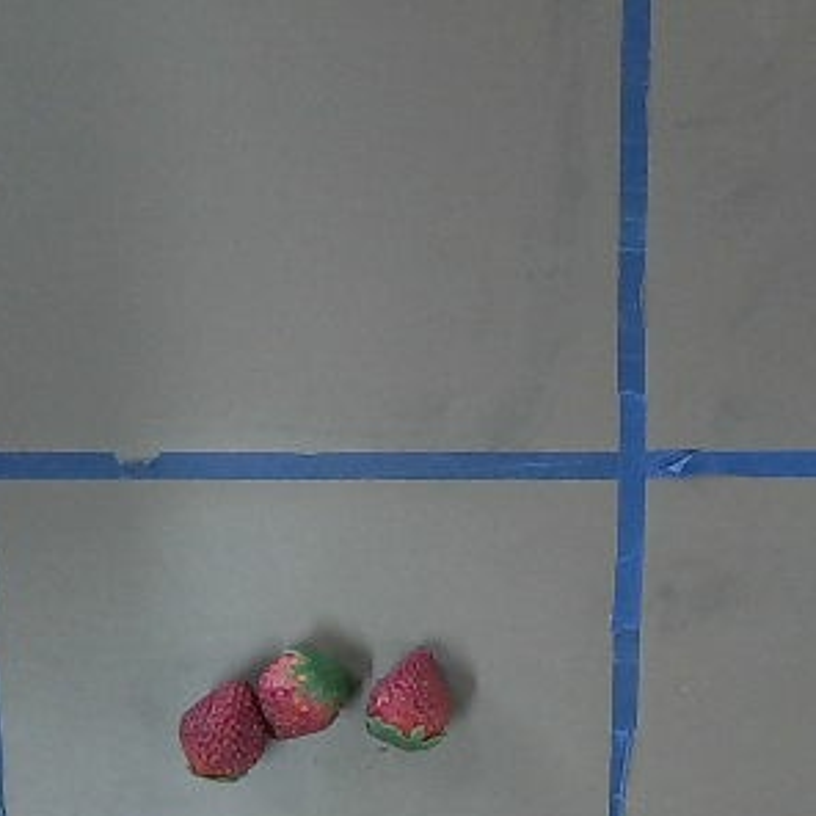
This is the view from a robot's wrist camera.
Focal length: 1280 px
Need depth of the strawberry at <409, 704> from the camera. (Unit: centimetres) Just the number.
45.9

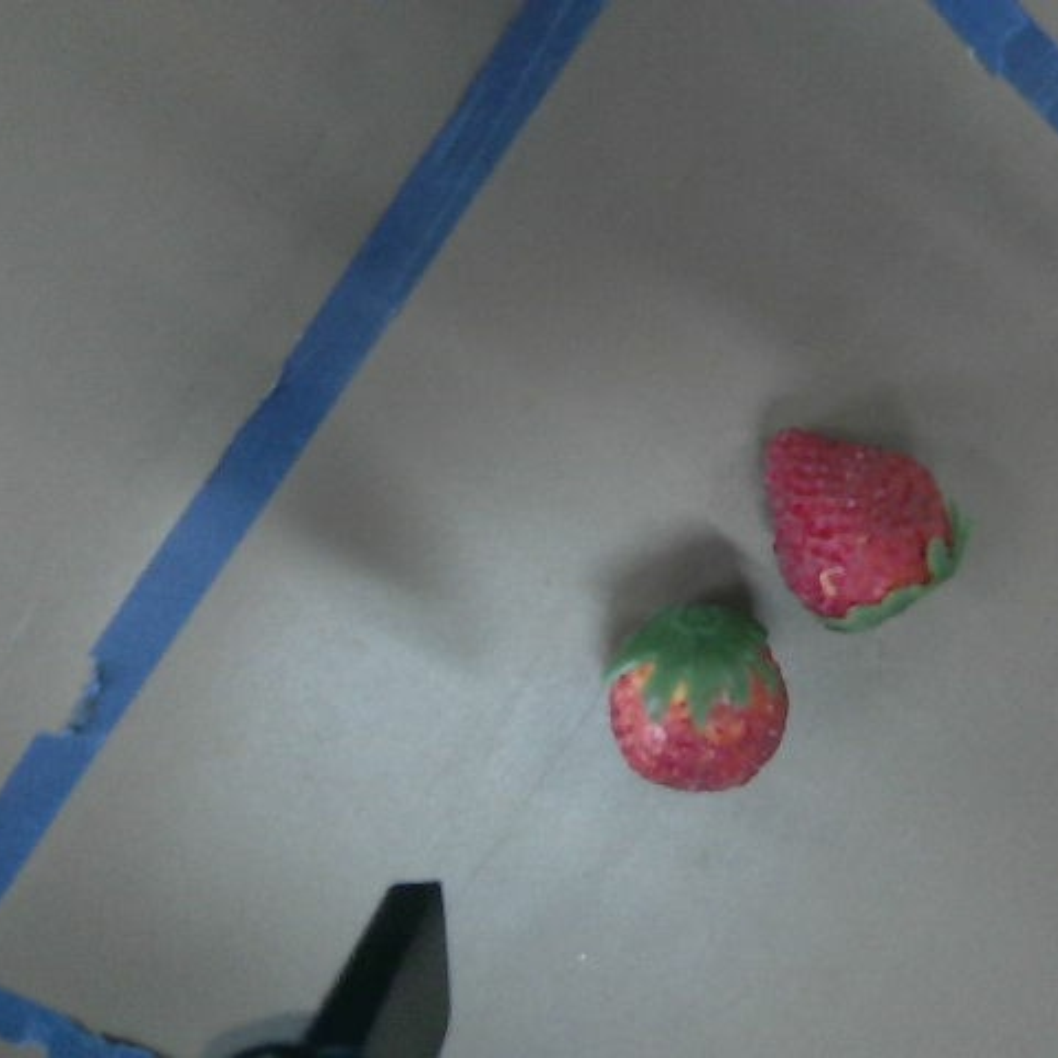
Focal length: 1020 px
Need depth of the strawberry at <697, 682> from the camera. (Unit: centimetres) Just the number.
16.7

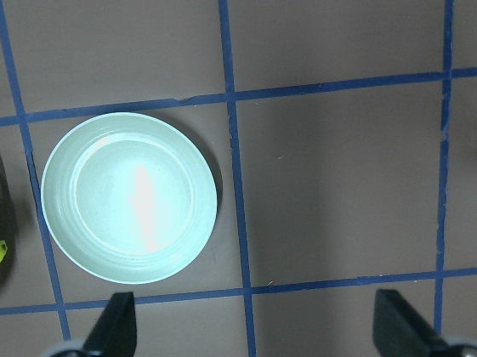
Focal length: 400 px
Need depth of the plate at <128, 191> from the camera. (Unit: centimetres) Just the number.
46.3

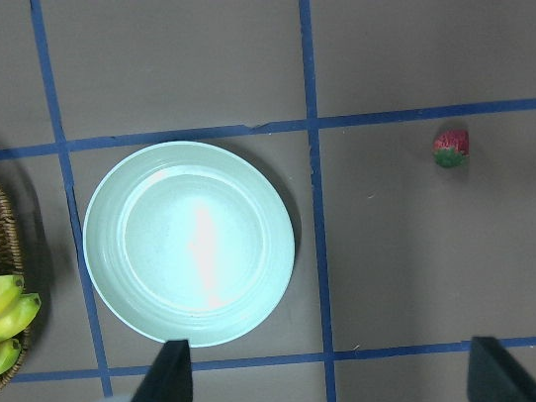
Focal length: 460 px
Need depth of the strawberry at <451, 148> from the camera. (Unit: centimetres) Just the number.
40.7

